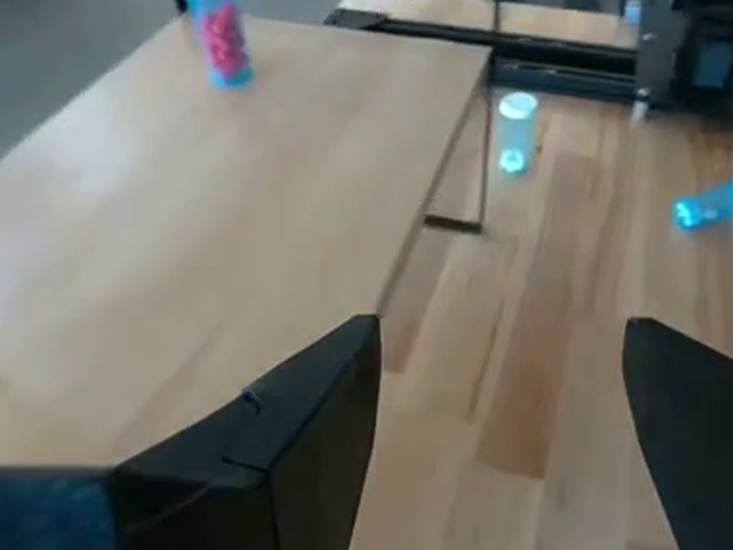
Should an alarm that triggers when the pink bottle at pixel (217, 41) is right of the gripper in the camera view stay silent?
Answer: Yes
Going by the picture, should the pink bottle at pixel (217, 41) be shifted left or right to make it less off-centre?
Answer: Right
